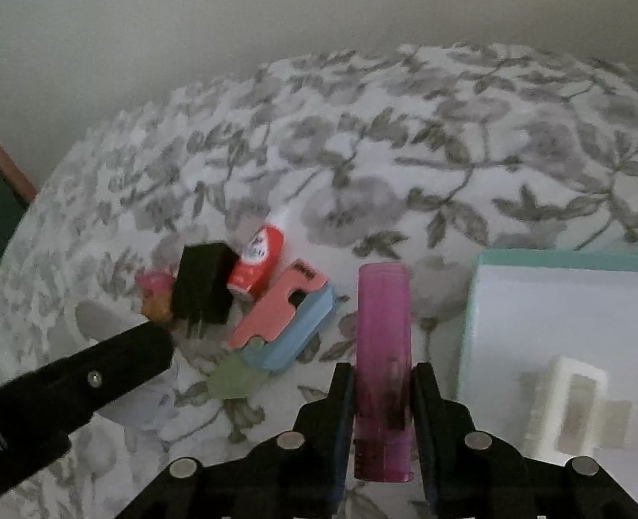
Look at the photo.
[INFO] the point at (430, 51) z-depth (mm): 357
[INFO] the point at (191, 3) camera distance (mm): 434
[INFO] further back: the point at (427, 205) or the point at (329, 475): point at (427, 205)
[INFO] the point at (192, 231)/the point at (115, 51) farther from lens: point at (115, 51)
